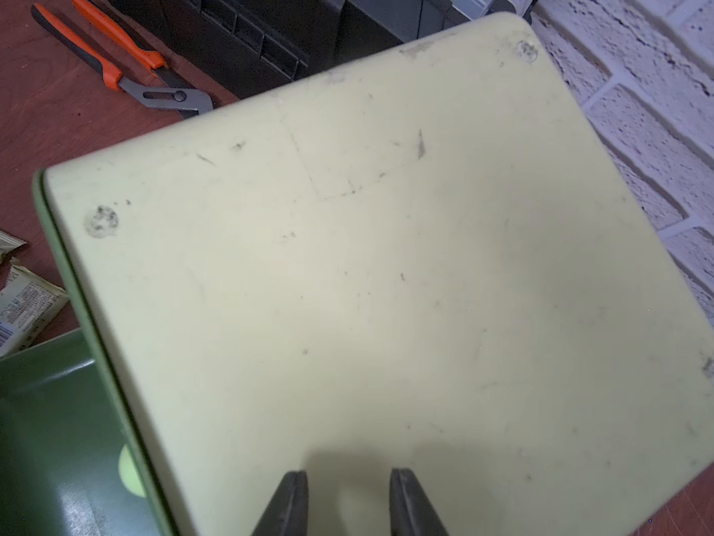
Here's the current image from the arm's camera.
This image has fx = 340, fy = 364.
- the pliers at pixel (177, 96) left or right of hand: left
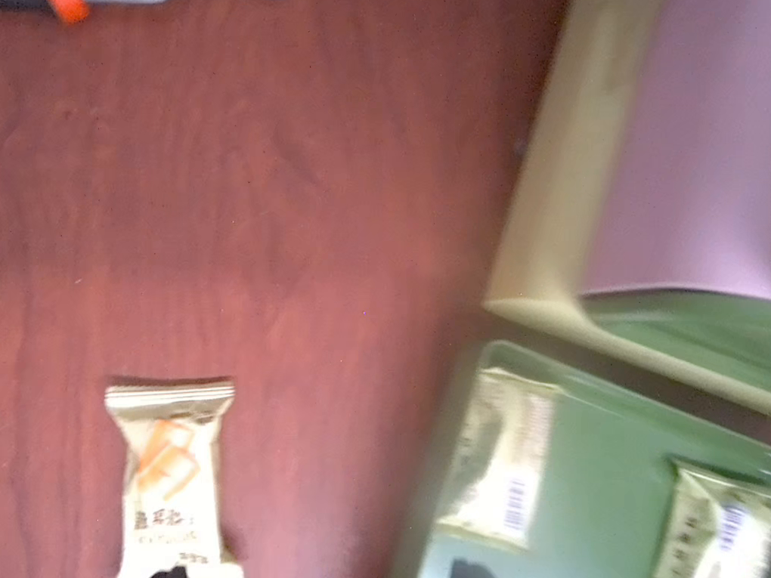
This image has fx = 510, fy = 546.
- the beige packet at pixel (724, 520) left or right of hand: right
